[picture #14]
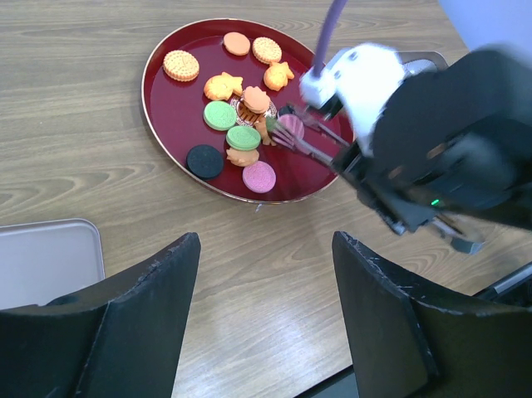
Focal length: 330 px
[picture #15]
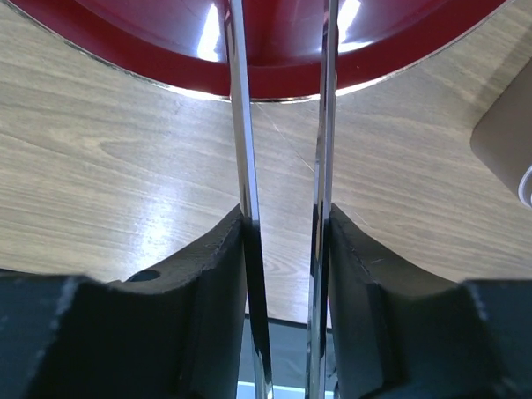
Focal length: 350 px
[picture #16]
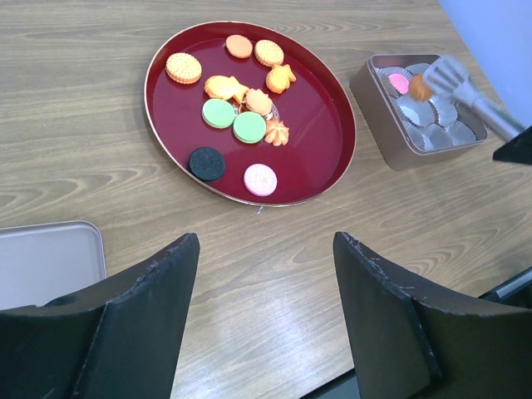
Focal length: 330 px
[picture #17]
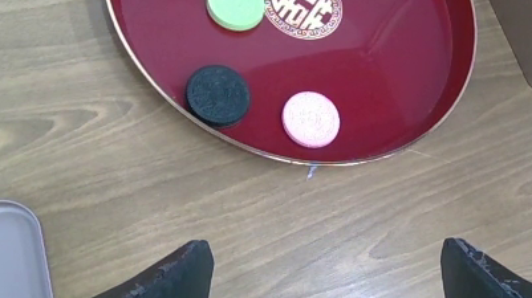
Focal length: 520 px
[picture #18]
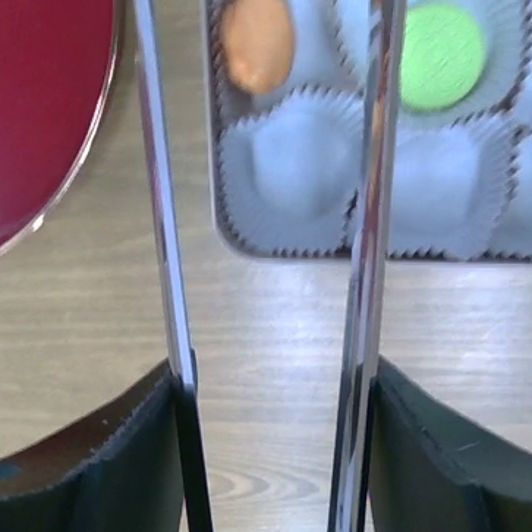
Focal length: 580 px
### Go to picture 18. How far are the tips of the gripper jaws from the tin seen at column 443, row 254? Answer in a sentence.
It measures 14.0 cm.

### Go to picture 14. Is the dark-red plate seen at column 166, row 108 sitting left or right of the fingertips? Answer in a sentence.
I'm going with left.

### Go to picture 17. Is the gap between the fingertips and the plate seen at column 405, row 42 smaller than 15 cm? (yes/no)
no

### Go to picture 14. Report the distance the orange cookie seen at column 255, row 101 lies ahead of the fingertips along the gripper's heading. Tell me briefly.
Around 30.9 cm to go.

